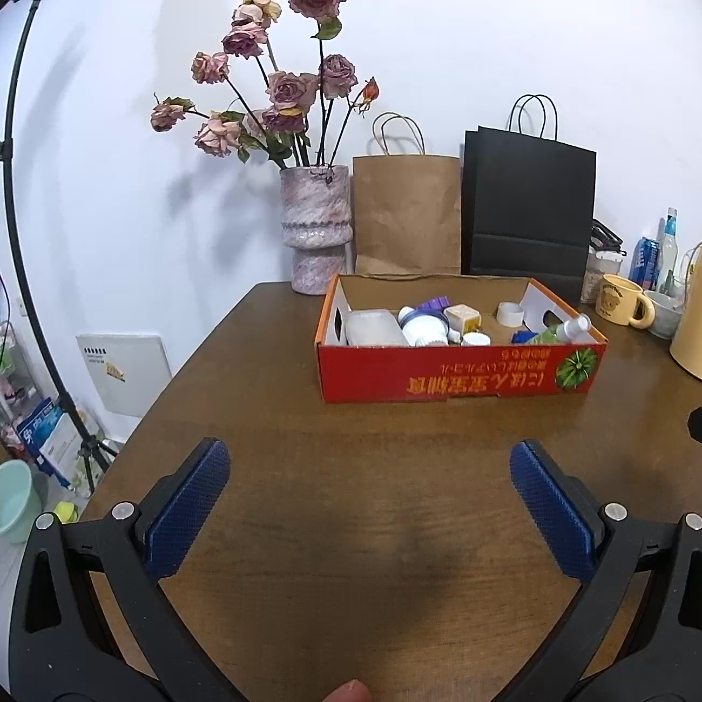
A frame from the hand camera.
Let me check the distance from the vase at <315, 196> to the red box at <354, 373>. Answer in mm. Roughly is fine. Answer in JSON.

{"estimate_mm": 342}

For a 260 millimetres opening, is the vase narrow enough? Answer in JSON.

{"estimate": true}

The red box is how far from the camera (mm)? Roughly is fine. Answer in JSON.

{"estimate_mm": 319}

